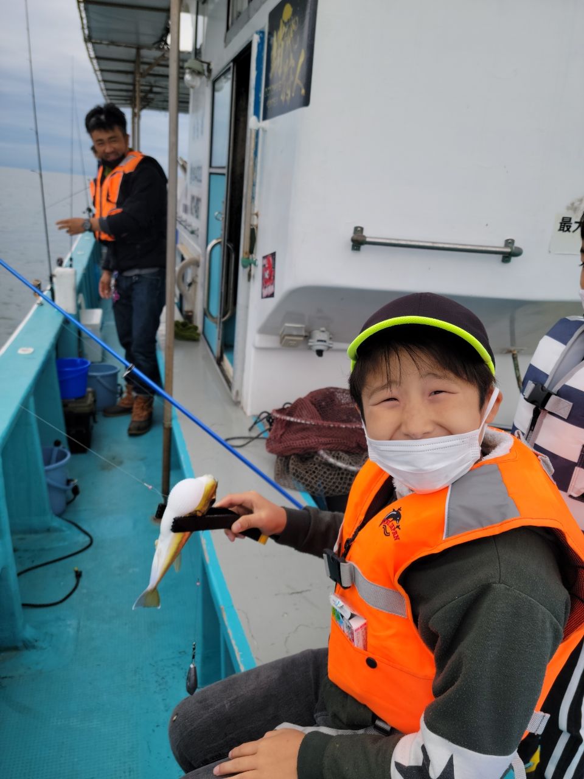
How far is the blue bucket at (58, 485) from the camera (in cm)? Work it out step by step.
Edge pixels: (55, 445), (62, 514)
True size ≈ 38.3 cm
Size in the image = √((62 − 55)² + (514 − 445)²) = 69 px
Focal length ≈ 540 px
Depth = focal length × true size ÷ size in the image = 540 × 38.3 ÷ 69 = 299.7 cm
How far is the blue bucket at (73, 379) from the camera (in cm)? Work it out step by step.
Edge pixels: (73, 357), (73, 400)
True size ≈ 29.1 cm
Size in the image = 400 − 357 = 43 px
Depth = focal length × true size ÷ size in the image = 540 × 29.1 ÷ 43 = 365.4 cm
